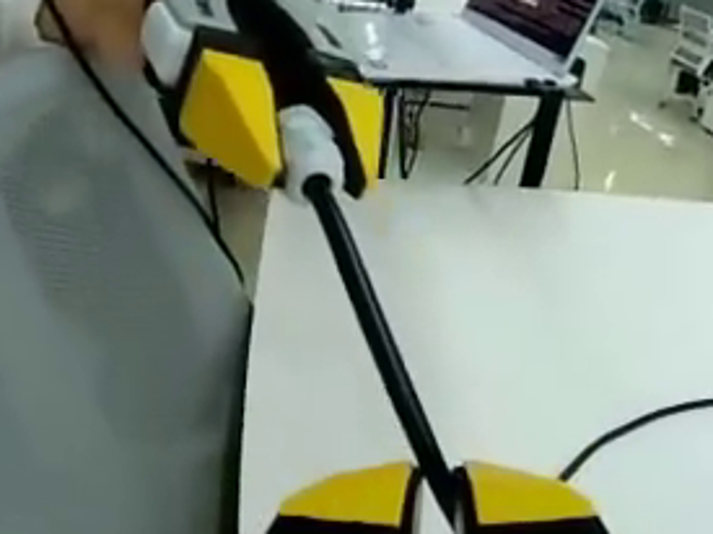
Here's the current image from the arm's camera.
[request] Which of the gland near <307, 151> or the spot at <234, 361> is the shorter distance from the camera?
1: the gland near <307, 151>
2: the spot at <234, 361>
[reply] 1
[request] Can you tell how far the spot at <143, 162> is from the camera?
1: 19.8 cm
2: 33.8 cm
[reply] 2
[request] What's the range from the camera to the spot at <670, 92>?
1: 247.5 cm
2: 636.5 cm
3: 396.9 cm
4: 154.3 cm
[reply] 3
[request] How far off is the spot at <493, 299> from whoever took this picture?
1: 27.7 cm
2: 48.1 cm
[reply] 2
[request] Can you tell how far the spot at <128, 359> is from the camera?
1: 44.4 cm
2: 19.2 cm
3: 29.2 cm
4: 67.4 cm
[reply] 3
